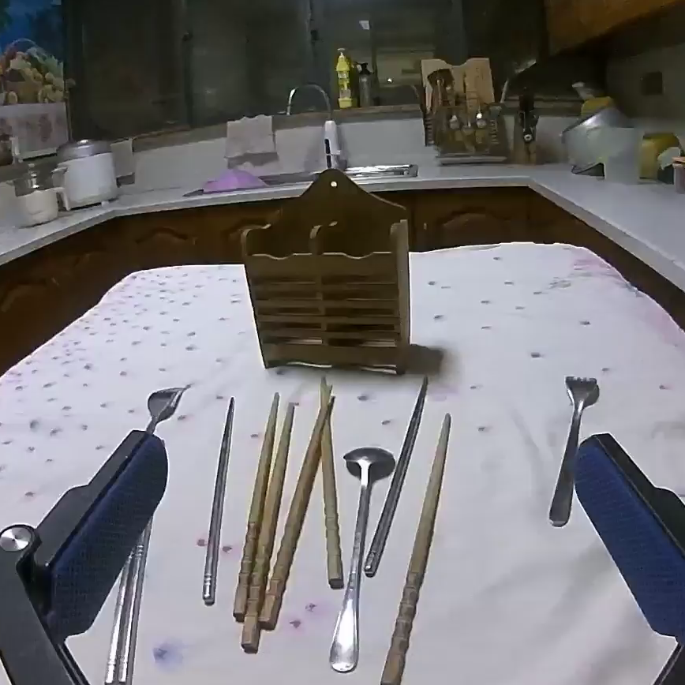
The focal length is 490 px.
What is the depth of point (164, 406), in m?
0.41
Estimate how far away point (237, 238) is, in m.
1.58
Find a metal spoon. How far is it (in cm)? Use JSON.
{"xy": [369, 462], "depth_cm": 33.2}
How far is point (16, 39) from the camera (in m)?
1.63
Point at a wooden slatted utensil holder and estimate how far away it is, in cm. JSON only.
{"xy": [326, 270], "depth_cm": 43.5}
